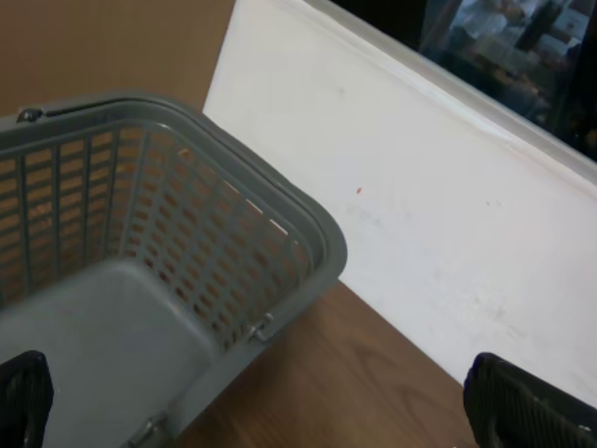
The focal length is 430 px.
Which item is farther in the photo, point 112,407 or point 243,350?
point 112,407

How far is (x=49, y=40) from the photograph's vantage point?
1.584ft

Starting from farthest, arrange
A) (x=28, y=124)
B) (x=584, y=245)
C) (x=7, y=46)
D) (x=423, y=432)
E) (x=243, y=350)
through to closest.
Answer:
1. (x=423, y=432)
2. (x=584, y=245)
3. (x=7, y=46)
4. (x=28, y=124)
5. (x=243, y=350)

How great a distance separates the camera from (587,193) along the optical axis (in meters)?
0.553

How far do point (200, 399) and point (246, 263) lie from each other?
0.817 ft

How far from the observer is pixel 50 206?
0.458 metres

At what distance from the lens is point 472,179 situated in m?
0.617

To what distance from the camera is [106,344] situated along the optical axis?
1.659 feet

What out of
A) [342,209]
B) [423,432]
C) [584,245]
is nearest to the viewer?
[584,245]

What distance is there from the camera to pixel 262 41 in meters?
0.715

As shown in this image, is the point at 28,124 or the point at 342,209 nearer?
the point at 28,124

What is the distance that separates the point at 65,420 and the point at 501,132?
2.037 ft

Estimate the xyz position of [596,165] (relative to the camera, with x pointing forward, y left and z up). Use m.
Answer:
(0.569, -0.368, 0.072)

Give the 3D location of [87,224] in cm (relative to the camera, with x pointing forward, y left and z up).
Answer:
(50.5, 26.0, 0.0)

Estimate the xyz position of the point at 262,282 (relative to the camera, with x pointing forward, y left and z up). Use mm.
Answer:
(480, 42, -65)

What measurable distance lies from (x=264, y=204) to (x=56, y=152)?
0.220m

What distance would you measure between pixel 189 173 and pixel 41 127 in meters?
0.165

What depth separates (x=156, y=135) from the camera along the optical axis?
49.8cm

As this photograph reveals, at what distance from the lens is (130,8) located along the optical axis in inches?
21.77

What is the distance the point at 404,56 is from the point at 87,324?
0.561 metres

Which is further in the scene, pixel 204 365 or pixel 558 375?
pixel 558 375

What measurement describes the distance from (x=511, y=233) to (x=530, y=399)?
1.945ft

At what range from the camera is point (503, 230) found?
620 millimetres
